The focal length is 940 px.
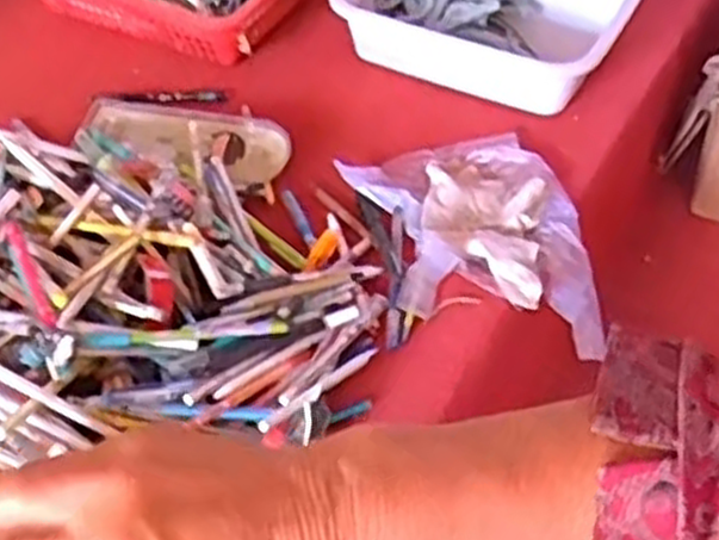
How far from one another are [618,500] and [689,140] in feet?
2.758

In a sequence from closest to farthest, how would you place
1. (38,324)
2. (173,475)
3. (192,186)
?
1. (173,475)
2. (38,324)
3. (192,186)

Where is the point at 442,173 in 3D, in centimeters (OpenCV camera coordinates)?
(7.8, -8.9, 87.9)

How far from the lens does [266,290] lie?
2.506 ft

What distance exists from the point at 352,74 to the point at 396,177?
17.4 centimetres

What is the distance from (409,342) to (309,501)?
1.559 feet

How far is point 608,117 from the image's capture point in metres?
1.020

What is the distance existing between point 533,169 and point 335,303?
24.3 cm

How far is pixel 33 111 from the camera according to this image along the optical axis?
42.15 inches

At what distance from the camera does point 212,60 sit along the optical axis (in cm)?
103.1

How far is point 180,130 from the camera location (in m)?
0.933

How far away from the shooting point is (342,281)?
776 millimetres

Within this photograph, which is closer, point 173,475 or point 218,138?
point 173,475

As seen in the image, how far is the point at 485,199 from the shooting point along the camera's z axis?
871 millimetres

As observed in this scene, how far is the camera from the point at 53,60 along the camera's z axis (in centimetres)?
110.0

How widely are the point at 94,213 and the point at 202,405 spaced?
217 millimetres

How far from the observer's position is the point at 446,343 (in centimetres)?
77.1

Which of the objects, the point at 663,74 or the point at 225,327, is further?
the point at 663,74

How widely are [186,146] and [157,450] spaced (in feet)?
2.095

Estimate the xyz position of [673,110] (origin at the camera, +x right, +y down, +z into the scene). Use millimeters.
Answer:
(356, -181, 1070)

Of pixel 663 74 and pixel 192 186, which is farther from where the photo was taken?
pixel 663 74

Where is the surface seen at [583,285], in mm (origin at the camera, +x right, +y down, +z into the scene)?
(198, 14, 827)

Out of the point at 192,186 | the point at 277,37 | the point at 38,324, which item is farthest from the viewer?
the point at 277,37
